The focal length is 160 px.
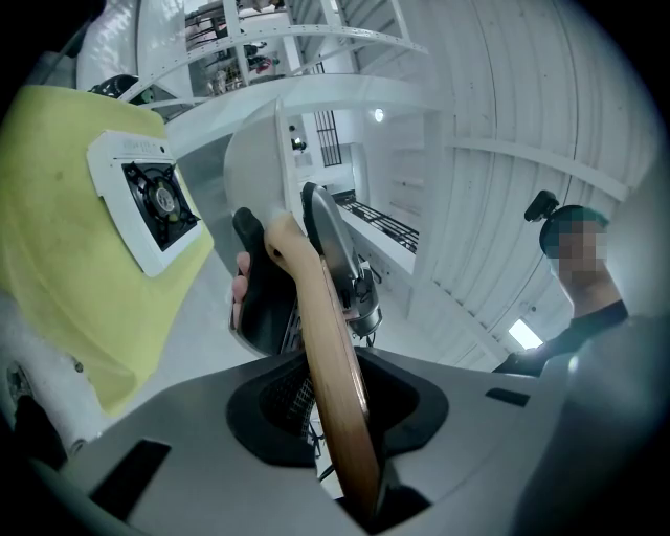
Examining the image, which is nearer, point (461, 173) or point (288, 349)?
point (288, 349)

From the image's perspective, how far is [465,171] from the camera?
4.010 feet

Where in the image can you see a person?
(577, 282)

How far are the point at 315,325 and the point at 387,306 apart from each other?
370.5 centimetres

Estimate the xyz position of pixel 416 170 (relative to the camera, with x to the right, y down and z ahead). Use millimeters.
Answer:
(2662, -3241, 4301)

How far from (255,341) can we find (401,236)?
3982 millimetres

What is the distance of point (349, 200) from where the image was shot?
619.5cm

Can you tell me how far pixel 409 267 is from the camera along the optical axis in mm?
2601

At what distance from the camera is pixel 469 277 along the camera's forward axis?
5.379ft

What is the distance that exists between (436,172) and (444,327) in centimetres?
236.6

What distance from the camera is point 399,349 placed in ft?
9.209

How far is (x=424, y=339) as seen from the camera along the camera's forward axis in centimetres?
281.6

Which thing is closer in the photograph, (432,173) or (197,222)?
(197,222)

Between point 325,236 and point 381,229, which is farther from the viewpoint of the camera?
point 381,229

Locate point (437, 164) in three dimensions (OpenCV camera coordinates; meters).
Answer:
(1.071, -1.094, 1.297)

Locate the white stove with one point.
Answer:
(146, 199)

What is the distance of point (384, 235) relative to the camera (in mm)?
3503

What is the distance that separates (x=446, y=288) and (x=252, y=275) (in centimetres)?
263.8

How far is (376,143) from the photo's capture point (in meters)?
4.889
